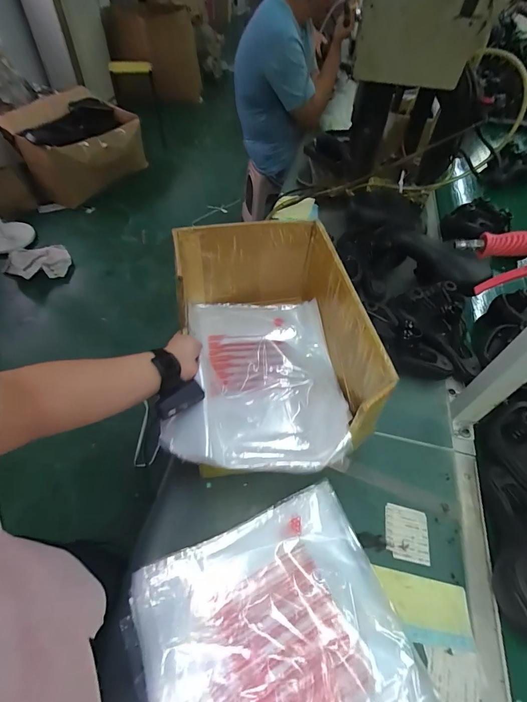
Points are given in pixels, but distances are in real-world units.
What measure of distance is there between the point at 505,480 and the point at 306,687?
1.438 ft

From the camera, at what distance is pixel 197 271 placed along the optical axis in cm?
73.5

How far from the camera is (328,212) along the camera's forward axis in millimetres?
1068

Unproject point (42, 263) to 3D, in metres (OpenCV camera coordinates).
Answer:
(-1.110, -0.441, 1.716)

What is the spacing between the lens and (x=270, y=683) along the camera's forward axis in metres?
0.431

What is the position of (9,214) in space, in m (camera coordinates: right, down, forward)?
(-1.441, -0.774, 1.938)

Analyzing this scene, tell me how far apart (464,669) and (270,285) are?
717 millimetres

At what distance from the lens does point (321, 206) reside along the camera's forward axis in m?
1.089

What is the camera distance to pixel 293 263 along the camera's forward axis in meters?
0.750

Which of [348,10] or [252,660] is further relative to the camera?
[348,10]

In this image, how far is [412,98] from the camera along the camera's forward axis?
3.864 feet

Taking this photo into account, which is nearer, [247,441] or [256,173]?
[247,441]

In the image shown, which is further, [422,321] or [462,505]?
[422,321]

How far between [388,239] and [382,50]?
426mm

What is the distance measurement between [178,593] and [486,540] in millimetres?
482

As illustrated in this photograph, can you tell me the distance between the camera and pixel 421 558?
1.736 ft

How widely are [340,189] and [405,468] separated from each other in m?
0.852

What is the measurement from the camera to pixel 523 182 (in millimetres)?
1263

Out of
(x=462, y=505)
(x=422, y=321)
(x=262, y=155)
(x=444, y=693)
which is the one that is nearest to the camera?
(x=444, y=693)

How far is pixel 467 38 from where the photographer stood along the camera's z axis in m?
0.742

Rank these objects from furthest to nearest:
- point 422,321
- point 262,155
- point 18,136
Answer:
point 18,136 → point 262,155 → point 422,321

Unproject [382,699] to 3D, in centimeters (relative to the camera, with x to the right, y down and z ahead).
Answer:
(14.5, 42.4, 41.6)

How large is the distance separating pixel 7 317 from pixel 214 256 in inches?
62.33
